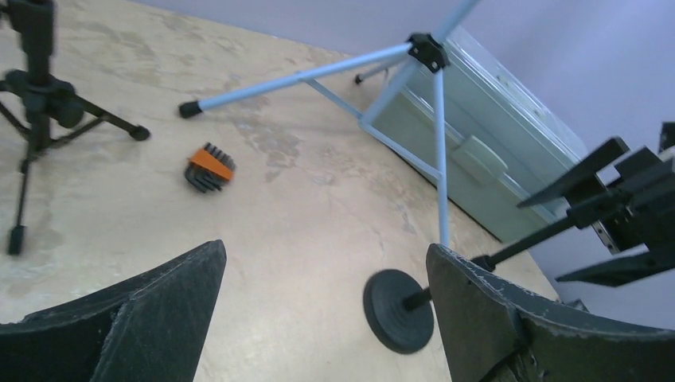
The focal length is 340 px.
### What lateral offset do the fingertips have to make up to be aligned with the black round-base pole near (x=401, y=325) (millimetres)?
The left/right gap between the gripper fingers and the black round-base pole near (x=401, y=325) measures 81 mm right.

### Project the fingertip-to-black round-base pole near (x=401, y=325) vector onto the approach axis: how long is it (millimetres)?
In the pointing direction, the distance still to close between the jaws and the black round-base pole near (x=401, y=325) is 80 mm.

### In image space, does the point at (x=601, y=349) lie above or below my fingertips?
The point at (x=601, y=349) appears below the fingertips in the 2D image.

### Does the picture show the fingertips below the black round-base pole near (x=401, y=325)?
No.

